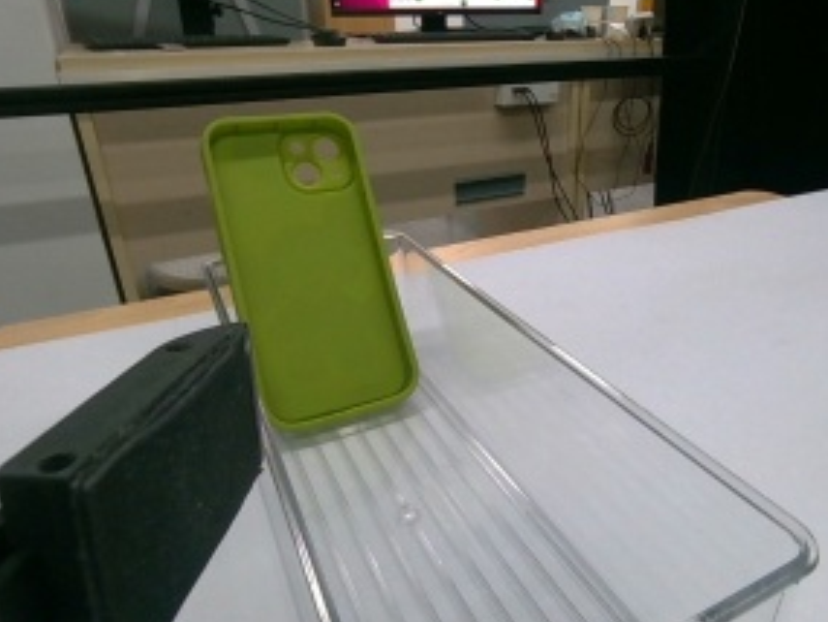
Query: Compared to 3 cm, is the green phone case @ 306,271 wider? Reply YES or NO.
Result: YES
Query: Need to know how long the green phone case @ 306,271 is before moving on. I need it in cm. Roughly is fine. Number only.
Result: 15
